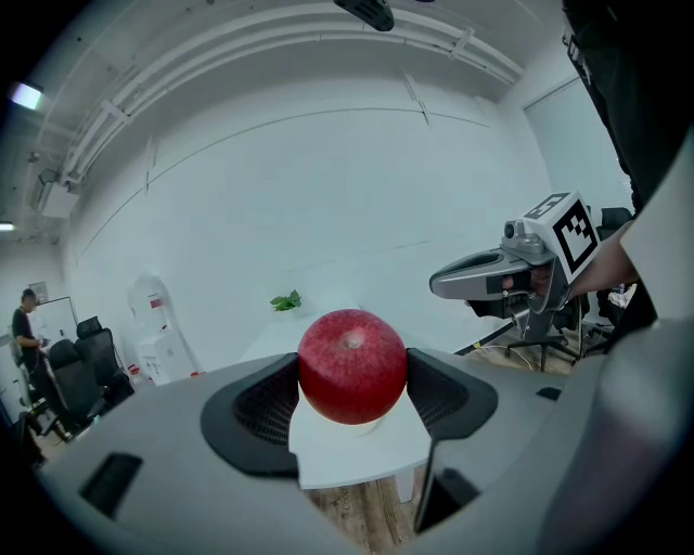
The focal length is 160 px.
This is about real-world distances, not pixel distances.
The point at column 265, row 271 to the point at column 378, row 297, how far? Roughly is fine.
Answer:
About 75 cm
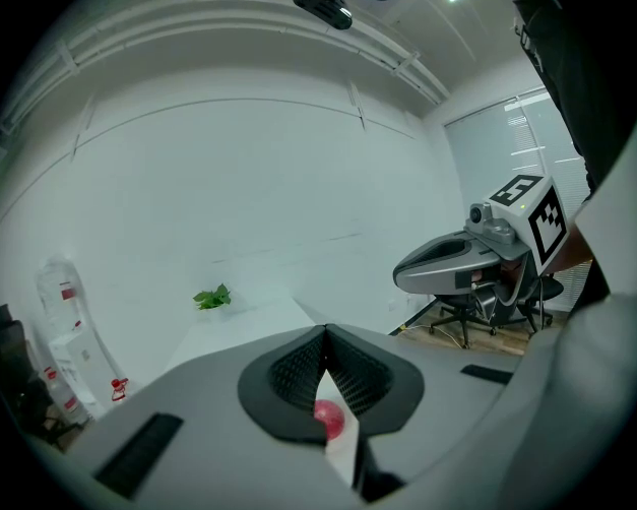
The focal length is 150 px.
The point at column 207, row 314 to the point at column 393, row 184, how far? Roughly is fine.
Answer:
About 170 cm
